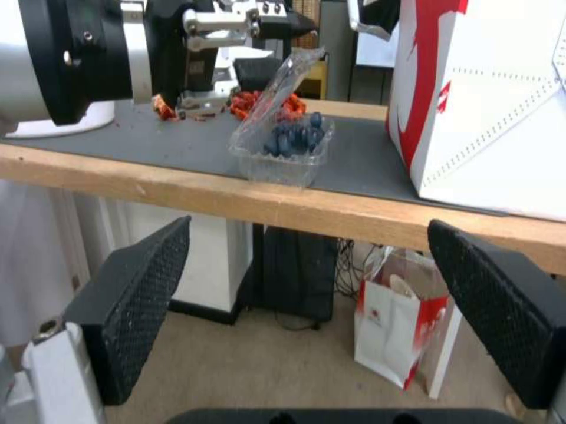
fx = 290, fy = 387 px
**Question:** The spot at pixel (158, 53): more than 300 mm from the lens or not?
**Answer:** no

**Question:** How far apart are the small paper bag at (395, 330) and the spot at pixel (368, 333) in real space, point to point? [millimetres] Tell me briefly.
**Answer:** Around 110 mm, point to point.

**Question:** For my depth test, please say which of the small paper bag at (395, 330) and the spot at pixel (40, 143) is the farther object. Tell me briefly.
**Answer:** The small paper bag at (395, 330), it's more distant.

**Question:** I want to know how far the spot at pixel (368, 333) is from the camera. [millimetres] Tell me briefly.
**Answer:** That's 1101 mm.

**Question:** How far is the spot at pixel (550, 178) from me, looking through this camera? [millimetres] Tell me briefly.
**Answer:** 268 mm or so.

